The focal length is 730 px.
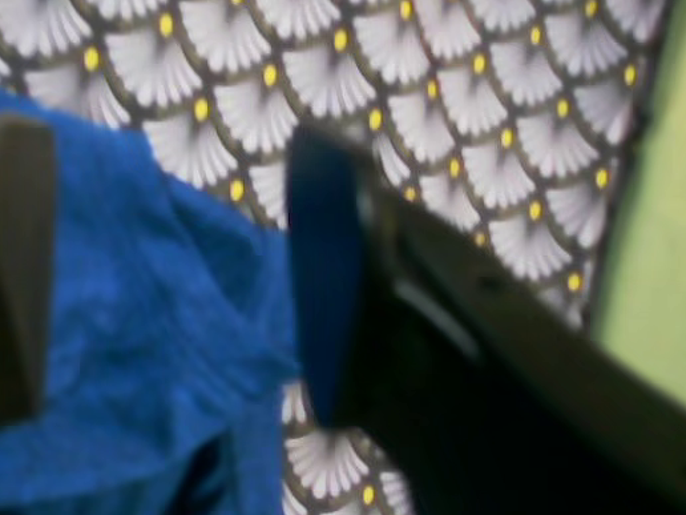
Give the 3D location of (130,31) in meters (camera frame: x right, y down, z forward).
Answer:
(-0.064, -0.068, 0.210)

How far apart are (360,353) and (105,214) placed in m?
0.128

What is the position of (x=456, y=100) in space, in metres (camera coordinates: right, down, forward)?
(0.038, -0.055, 0.270)

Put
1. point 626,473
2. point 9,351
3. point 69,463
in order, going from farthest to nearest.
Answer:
1. point 69,463
2. point 9,351
3. point 626,473

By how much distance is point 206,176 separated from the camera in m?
0.225

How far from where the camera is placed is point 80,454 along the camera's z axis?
19.1cm

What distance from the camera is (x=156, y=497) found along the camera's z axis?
219mm

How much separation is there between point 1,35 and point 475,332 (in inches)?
6.76

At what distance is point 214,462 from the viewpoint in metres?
0.226

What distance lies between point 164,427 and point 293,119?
107mm

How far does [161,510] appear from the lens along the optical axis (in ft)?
0.721

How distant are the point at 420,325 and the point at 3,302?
0.163 feet

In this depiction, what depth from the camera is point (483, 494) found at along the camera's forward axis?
80 mm

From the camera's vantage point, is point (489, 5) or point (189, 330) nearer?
point (189, 330)

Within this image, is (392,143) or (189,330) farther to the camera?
(392,143)

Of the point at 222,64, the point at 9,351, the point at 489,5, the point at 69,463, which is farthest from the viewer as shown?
the point at 489,5

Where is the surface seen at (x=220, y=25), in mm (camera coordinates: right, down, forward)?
(-39, -73, 224)

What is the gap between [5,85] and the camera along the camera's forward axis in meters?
0.192

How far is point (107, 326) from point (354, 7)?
0.133 metres

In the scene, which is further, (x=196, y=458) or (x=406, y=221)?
(x=196, y=458)

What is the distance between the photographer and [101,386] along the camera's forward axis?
20.1cm

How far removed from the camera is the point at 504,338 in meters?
0.078

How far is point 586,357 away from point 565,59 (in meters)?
0.237
